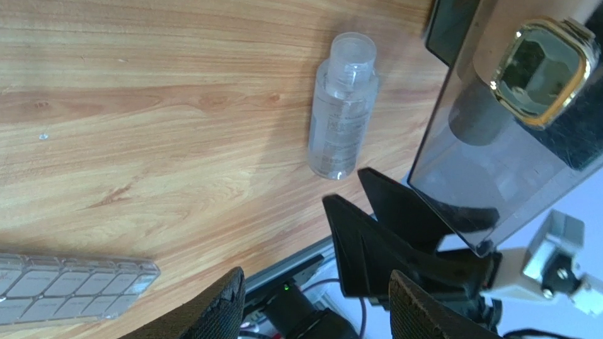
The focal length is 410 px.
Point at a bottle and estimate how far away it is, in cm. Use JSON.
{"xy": [346, 87], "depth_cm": 25.7}
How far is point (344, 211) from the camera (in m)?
0.303
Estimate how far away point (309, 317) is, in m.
0.563
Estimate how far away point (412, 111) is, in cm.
46.1
